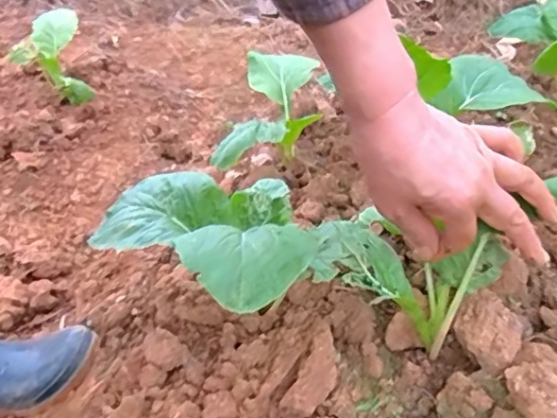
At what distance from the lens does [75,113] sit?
1.054 m

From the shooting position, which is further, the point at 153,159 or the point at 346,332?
the point at 153,159

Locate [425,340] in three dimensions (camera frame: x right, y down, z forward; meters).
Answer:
(0.120, 0.106, 0.457)

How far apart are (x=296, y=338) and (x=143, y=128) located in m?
0.711

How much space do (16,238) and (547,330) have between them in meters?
0.712

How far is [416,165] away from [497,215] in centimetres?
7.9

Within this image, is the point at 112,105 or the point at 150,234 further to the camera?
the point at 112,105

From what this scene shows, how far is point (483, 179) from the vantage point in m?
0.370

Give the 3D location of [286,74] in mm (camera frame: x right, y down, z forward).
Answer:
(12, -188, 778)

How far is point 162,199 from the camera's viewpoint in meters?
0.507

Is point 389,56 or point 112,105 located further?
point 112,105

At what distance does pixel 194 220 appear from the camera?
1.636 feet

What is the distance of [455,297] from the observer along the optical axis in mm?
426

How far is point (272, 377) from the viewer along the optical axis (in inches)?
18.46

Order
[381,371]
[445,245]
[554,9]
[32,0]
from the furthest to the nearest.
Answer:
1. [32,0]
2. [554,9]
3. [381,371]
4. [445,245]

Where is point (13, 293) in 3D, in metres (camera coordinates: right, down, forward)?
(-0.341, 0.108, 0.772)

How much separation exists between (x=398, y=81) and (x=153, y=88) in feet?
3.106

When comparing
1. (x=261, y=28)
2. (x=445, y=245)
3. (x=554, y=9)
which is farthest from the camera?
(x=261, y=28)

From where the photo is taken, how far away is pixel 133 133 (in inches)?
42.44

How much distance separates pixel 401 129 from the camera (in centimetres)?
34.4

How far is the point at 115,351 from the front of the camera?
579 millimetres

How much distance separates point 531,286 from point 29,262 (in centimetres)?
64.9

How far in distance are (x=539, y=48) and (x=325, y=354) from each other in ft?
2.969
